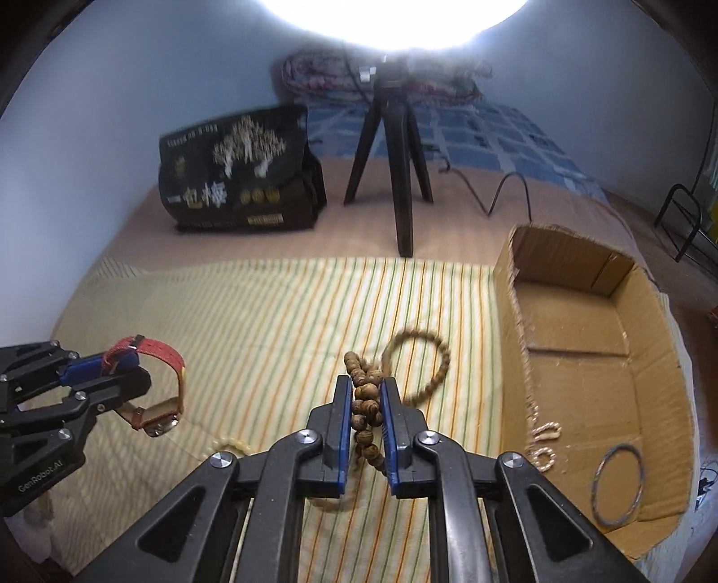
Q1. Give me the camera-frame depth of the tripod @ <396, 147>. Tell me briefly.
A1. It's about 224 mm away.

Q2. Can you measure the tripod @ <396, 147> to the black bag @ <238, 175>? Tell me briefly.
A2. It comes to 181 mm.

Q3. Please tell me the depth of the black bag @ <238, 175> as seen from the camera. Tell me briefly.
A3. That's 270 mm.

